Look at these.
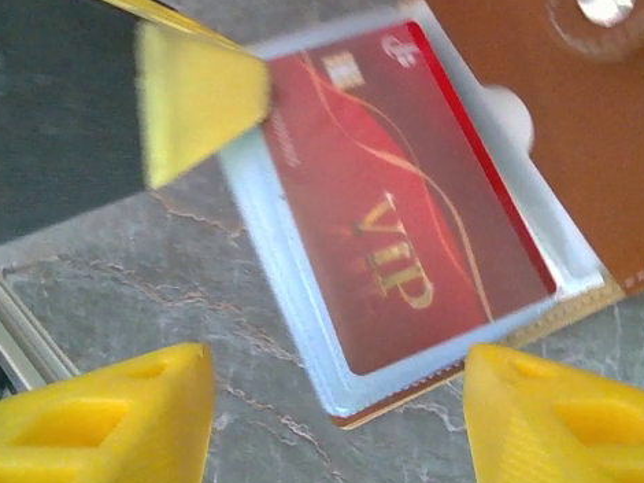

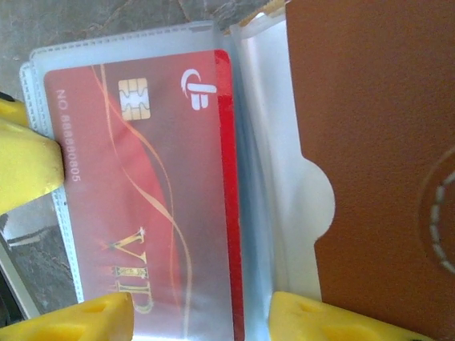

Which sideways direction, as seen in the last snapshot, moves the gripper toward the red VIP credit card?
left
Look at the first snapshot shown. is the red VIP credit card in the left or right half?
right
